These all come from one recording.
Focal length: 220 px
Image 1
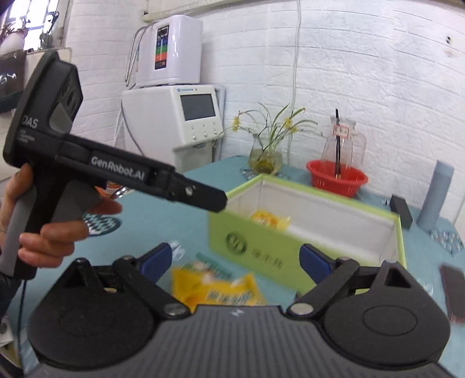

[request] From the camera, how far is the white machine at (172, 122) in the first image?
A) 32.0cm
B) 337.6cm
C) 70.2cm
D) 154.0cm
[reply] C) 70.2cm
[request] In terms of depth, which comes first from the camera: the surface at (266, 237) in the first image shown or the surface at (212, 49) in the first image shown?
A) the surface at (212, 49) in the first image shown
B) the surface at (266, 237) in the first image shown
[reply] B) the surface at (266, 237) in the first image shown
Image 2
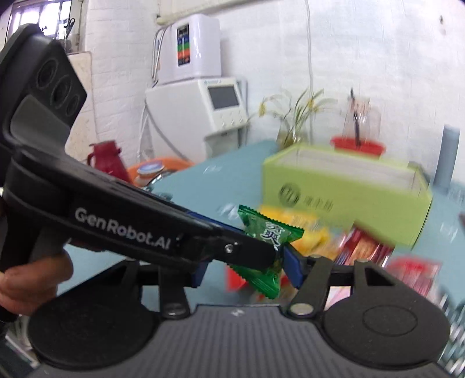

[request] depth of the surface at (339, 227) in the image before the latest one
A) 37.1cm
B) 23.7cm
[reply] A) 37.1cm
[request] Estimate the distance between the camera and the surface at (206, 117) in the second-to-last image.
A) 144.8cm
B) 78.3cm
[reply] B) 78.3cm
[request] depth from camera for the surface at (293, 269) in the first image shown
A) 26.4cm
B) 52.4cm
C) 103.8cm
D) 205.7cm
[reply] A) 26.4cm
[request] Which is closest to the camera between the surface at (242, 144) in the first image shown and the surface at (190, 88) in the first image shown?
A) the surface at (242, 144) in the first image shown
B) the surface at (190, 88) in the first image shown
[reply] B) the surface at (190, 88) in the first image shown
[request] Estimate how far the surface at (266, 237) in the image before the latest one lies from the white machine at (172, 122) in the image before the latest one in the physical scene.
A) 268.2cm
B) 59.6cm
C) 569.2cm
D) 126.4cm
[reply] B) 59.6cm
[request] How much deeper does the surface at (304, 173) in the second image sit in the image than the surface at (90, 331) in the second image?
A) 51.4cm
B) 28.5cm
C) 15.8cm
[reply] B) 28.5cm
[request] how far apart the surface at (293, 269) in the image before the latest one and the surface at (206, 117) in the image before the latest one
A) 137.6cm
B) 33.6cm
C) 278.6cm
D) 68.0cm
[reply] D) 68.0cm
